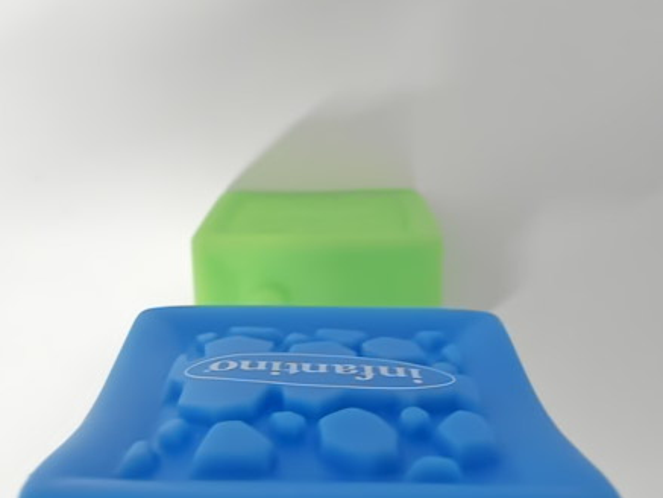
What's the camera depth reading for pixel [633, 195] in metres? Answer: Somewhere near 0.216 metres.
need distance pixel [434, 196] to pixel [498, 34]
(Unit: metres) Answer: Looks like 0.045 metres.
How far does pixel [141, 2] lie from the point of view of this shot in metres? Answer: Somewhere near 0.204 metres.
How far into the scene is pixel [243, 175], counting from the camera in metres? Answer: Roughly 0.214 metres.
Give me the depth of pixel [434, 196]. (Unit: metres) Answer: Roughly 0.216 metres.
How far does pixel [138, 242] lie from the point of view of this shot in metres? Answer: The depth is 0.219 metres.
